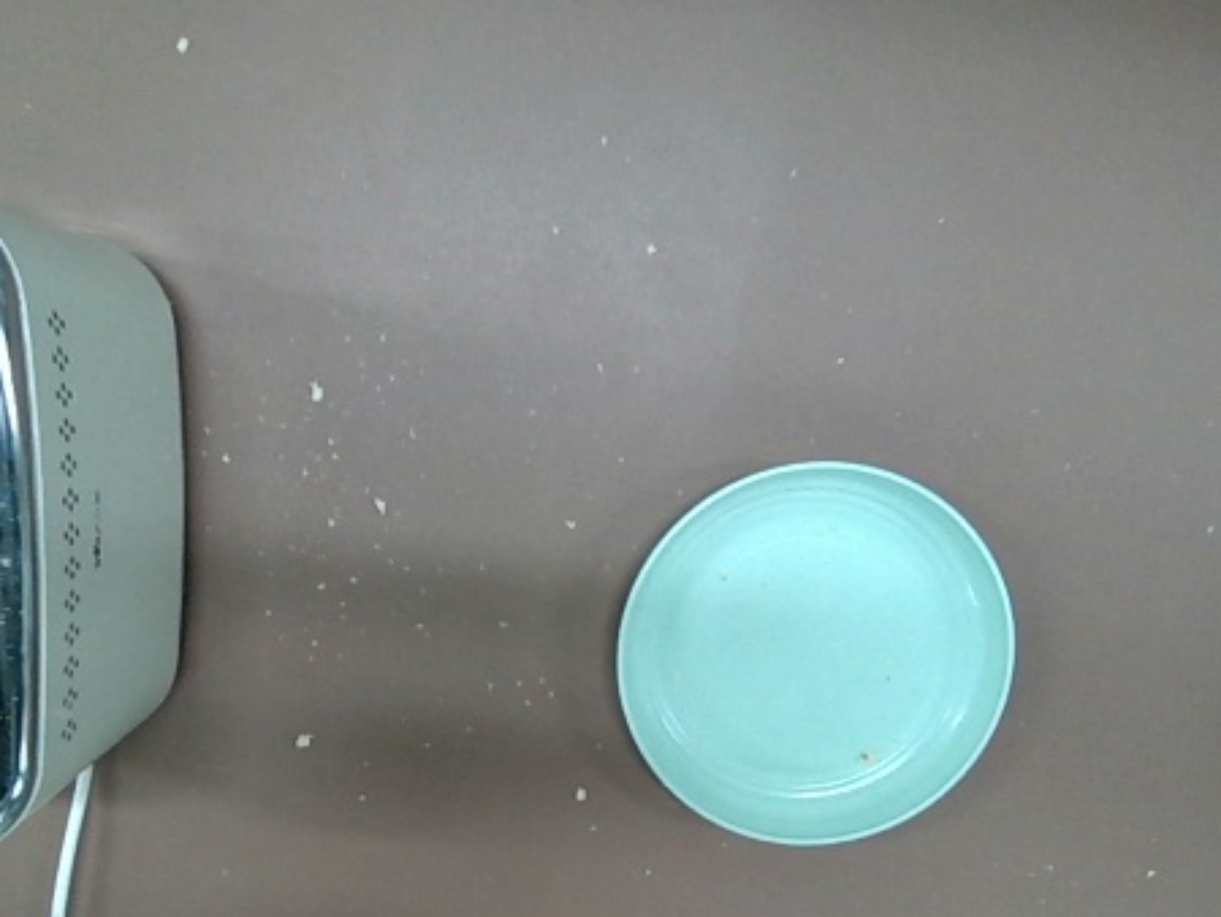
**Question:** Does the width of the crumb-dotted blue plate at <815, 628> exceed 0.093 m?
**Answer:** Yes

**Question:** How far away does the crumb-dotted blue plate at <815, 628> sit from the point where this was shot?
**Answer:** That's 543 mm.

